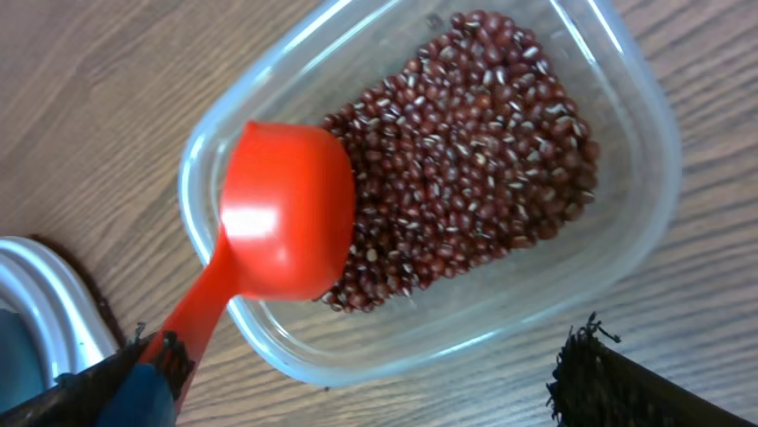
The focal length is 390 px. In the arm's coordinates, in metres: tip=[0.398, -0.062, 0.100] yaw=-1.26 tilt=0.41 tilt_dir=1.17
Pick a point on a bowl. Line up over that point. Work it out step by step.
Bowl: at (635, 132)
Going straight down, the gripper lands at: (432, 265)
Gap right in the picture ≈ 0.059 m
Gap up in the picture ≈ 0.054 m
Picture right, in the arm's axes = (cos(yaw), sin(yaw)) = (cos(-1.26), sin(-1.26)) = (0.306, -0.952)
Picture up, in the arm's axes = (-sin(yaw), cos(yaw)) = (0.952, 0.306)
Move = gap right · picture right + gap up · picture up = 0.059 · (0.306, -0.952) + 0.054 · (0.952, 0.306) = (0.069, -0.040) m
Goal = tip + move = (0.398, -0.062) + (0.069, -0.040) = (0.467, -0.102) m
Distance to move = √(0.069² + (-0.040)²) = 0.080 m
Lined up before moving (within 0.02 m)? 0.080 ≥ 0.02, so no
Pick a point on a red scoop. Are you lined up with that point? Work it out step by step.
Red scoop: at (288, 193)
Going straight down, the gripper lands at: (432, 265)
Gap right in the picture ≈ -0.038 m
Gap up in the picture ≈ 0.035 m
Picture right, in the arm's axes = (cos(yaw), sin(yaw)) = (cos(-1.26), sin(-1.26)) = (0.306, -0.952)
Picture up, in the arm's axes = (-sin(yaw), cos(yaw)) = (0.952, 0.306)
Move = gap right · picture right + gap up · picture up = -0.038 · (0.306, -0.952) + 0.035 · (0.952, 0.306) = (0.022, 0.047) m
Goal = tip + move = (0.398, -0.062) + (0.022, 0.047) = (0.420, -0.015) m
Distance to move = √(0.022² + 0.047²) = 0.052 m
Lined up (within 0.02 m)? 0.052 ≥ 0.02, so no
